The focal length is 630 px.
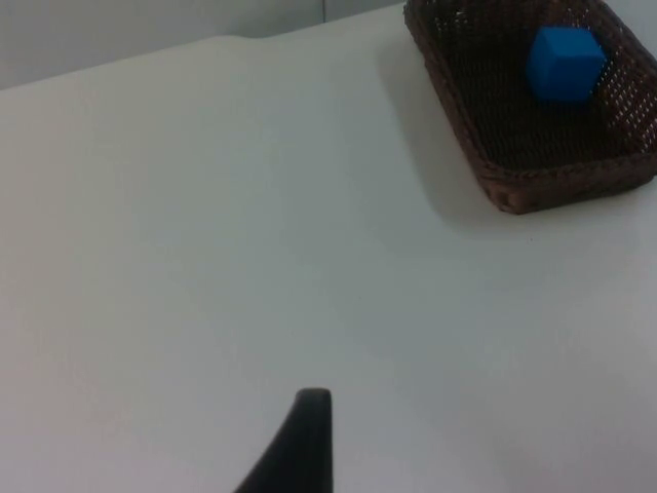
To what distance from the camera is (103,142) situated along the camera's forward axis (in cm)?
61.4

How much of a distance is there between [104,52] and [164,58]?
0.063m

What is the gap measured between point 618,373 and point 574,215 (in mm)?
151

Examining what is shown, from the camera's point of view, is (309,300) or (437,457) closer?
(437,457)

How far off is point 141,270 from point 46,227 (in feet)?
0.337

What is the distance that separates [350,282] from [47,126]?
1.178 feet

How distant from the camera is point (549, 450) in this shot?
0.405 meters

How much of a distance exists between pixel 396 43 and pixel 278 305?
38.0 centimetres

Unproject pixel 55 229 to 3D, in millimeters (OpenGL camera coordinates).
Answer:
(-235, 24, -540)

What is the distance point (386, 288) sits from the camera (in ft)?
1.610

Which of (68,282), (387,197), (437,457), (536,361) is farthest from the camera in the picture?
(387,197)

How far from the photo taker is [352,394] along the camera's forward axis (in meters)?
0.433

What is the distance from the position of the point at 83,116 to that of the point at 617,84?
51.5 cm

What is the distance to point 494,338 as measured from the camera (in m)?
0.459

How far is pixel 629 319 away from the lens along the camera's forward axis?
46.7 centimetres

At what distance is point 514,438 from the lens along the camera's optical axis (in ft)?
1.347

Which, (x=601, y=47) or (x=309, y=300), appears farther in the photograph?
(x=601, y=47)

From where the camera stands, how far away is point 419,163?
58.3cm

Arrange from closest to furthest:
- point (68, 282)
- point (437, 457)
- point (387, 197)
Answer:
point (437, 457) < point (68, 282) < point (387, 197)

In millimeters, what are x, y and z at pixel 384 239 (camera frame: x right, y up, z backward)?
(43, 15, -524)

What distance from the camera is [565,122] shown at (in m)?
0.594

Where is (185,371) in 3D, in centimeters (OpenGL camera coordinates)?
(-10.4, -8.1, -44.8)

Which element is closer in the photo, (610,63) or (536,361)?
(536,361)
